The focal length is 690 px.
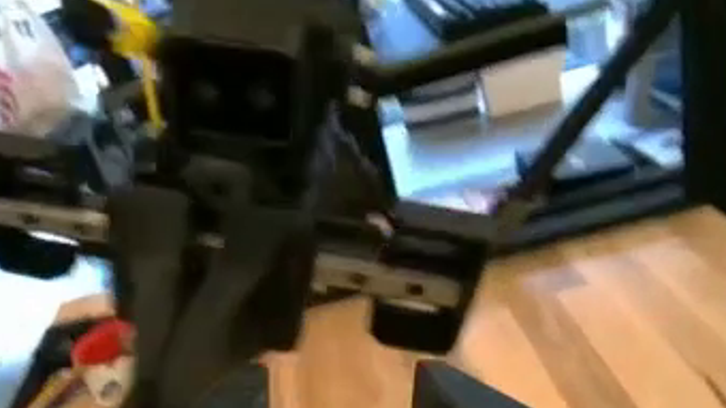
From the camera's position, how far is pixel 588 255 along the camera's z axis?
711 millimetres

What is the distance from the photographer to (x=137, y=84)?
1.052m

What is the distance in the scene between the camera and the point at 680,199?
738 millimetres

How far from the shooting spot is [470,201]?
83.2 cm

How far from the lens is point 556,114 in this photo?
125.58 inches

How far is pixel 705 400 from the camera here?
509mm

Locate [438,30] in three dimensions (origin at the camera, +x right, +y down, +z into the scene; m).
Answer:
(0.109, -0.259, 1.109)

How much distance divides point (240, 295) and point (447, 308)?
0.266 ft

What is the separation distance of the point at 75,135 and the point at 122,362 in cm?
157.3

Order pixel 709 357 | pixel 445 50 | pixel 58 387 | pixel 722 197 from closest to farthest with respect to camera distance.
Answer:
1. pixel 709 357
2. pixel 58 387
3. pixel 722 197
4. pixel 445 50

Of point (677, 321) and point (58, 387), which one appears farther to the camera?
point (58, 387)

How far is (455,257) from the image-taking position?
0.799ft

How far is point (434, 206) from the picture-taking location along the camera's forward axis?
9.35 inches

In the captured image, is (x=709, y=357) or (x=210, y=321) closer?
(x=210, y=321)

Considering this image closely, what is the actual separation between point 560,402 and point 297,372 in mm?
232

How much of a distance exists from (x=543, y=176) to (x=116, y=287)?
1.837ft

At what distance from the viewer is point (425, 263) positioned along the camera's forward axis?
0.799ft

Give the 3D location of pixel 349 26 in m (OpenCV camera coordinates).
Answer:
(-0.006, -0.058, 0.239)

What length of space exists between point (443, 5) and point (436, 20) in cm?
4.5

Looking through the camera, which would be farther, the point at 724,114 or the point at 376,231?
the point at 724,114

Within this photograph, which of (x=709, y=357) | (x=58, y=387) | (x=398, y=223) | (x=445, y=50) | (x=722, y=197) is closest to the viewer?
(x=398, y=223)

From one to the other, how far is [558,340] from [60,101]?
1.865 m

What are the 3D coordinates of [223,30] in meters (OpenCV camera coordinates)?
(-0.044, -0.053, 0.216)
